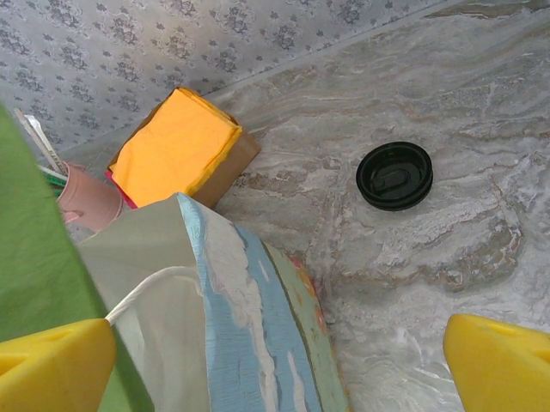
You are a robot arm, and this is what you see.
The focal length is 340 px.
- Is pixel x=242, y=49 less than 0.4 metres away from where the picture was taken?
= no
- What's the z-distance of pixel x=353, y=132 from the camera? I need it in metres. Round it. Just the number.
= 0.50
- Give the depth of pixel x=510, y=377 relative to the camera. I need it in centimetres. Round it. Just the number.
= 7
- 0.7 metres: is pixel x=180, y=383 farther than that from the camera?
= no
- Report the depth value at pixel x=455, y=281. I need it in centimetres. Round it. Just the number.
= 37
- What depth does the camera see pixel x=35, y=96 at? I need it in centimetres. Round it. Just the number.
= 66
